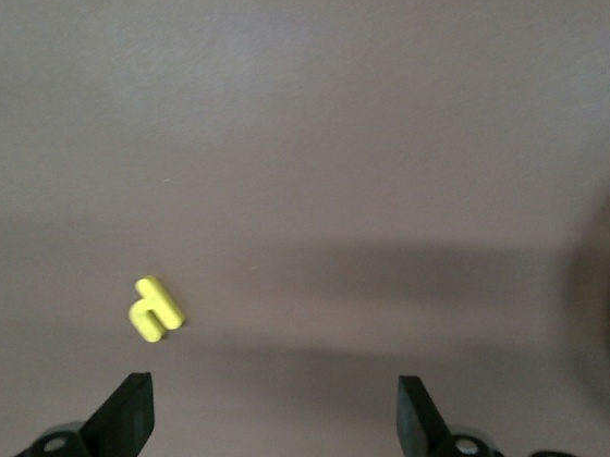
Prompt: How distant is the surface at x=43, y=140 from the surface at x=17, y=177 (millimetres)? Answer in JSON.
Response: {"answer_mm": 26}

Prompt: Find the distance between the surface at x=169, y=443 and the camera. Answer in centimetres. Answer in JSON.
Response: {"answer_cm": 25.7}

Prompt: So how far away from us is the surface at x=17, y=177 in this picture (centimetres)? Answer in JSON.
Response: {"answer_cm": 23.6}

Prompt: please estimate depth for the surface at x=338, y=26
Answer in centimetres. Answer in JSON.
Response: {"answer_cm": 21.6}

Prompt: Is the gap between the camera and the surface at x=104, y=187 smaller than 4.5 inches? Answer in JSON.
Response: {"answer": false}

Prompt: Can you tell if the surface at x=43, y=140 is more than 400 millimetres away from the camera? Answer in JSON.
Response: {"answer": false}

